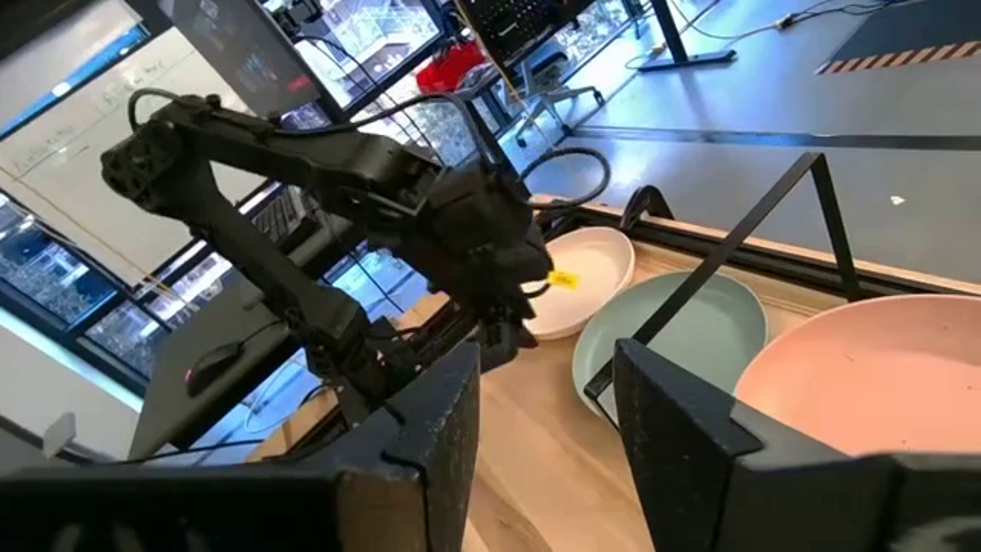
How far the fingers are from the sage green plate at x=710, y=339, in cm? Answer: 40.6
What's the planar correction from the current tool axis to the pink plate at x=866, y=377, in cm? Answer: right 22.9, then down 12.0
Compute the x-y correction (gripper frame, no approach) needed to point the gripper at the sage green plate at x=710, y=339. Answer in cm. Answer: right 18.5, then down 16.4
